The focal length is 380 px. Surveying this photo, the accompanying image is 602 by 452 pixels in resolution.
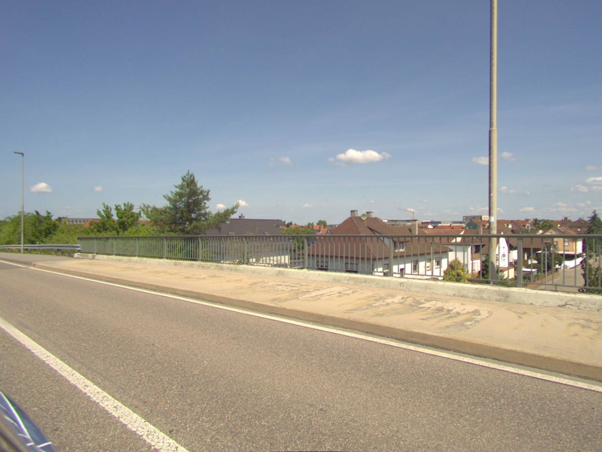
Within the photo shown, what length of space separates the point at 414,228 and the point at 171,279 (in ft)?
128

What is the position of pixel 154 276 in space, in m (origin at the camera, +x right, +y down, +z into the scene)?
(-4.39, 1.48, 11.41)

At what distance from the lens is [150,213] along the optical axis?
22414 mm

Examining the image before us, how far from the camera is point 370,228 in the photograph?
39.4 metres

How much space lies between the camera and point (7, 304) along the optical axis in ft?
26.7

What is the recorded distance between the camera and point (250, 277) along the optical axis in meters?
10.4

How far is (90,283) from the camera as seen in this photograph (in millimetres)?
11274

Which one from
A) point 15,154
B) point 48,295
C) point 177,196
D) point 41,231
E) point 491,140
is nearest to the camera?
point 491,140

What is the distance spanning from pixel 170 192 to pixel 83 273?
25.5ft

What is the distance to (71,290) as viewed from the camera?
10075 millimetres

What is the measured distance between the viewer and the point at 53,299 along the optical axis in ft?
28.1

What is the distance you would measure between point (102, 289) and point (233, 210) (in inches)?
506

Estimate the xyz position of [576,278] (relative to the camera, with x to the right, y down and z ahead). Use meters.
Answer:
(4.29, 0.79, 5.71)

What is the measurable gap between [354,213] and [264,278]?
103ft

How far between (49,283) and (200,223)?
10.7 metres

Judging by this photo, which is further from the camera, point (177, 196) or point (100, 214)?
point (100, 214)

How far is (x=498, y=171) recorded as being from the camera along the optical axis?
686 centimetres

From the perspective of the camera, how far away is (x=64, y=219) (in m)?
44.0

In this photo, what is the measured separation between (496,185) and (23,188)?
118ft

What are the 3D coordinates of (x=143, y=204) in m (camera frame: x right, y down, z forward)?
(-8.47, -1.13, 20.40)

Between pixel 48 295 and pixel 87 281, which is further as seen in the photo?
pixel 87 281

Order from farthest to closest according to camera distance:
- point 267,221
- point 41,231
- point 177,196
1. point 267,221
2. point 41,231
3. point 177,196
